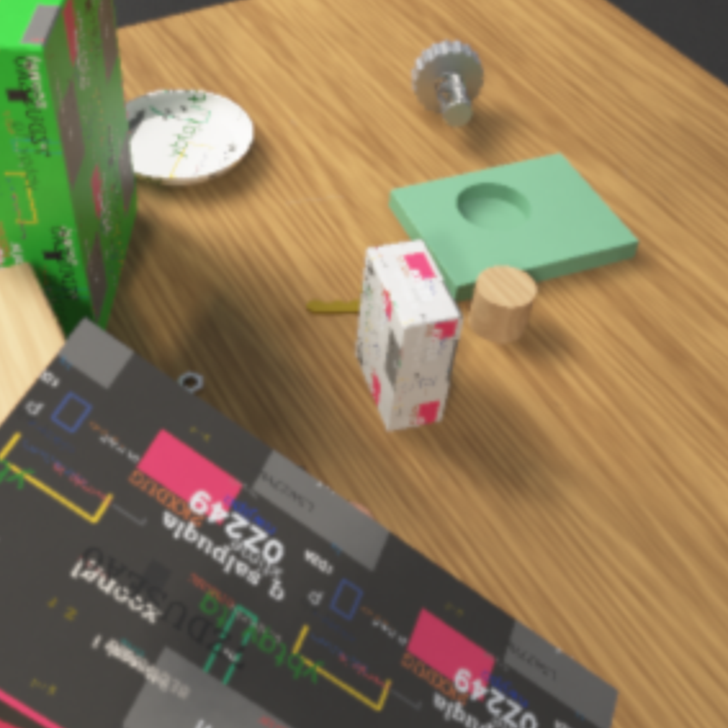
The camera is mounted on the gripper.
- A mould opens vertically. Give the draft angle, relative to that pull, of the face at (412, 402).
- Approx. 0°.
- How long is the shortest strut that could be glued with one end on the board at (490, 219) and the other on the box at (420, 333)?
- Approx. 37 millimetres.
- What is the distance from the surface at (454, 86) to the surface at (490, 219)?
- Approx. 83 millimetres.
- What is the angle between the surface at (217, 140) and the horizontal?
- Approx. 1°.
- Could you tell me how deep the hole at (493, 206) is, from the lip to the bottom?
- Approx. 9 millimetres.
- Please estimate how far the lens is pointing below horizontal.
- Approx. 47°.
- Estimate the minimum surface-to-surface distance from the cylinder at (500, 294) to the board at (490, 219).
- Approx. 5 millimetres.
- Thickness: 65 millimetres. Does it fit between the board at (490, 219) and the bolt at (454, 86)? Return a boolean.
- False
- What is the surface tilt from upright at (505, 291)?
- Approx. 88°.
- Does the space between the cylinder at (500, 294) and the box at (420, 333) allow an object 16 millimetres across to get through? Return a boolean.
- True
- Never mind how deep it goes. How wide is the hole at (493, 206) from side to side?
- Approx. 37 millimetres.
